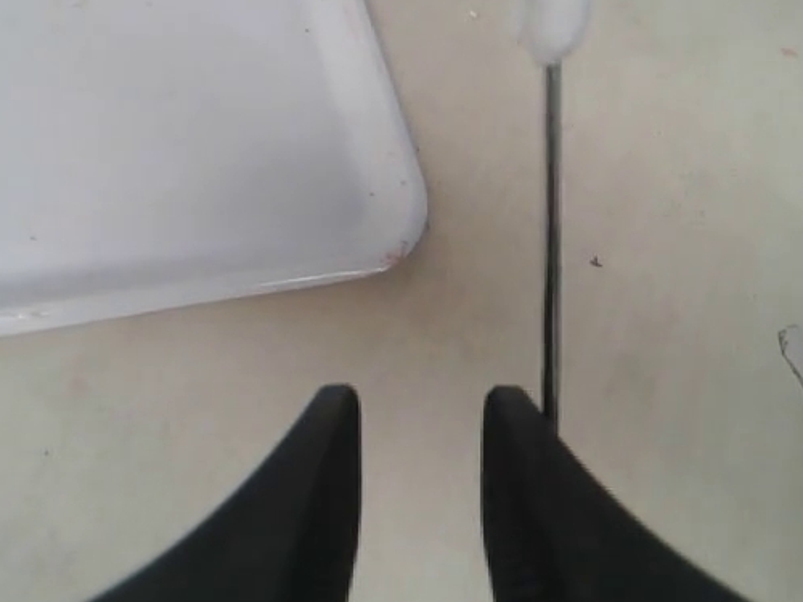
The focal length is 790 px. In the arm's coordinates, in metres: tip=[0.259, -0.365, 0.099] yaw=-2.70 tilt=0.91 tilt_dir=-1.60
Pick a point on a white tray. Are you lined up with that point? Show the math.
White tray: at (153, 117)
Where the gripper would land if lowered vertically: (215, 503)
Gap right in the image ~ -0.029 m
Gap up in the image ~ 0.107 m
Image right, in the arm's axes = (cos(yaw), sin(yaw)) = (cos(-2.70), sin(-2.70)) = (-0.904, -0.427)
Image up, in the arm's axes = (-sin(yaw), cos(yaw)) = (0.427, -0.904)
Move = gap right * image right + gap up * image up = -0.029 * (-0.904, -0.427) + 0.107 * (0.427, -0.904) = (0.072, -0.084) m
New position = tip + move = (0.259, -0.365) + (0.072, -0.084) = (0.331, -0.449) m
Length of the move = sqrt(0.072**2 + (-0.084)**2) = 0.111 m
Lined up (within 0.02 m)? 0.111 >= 0.02, so no
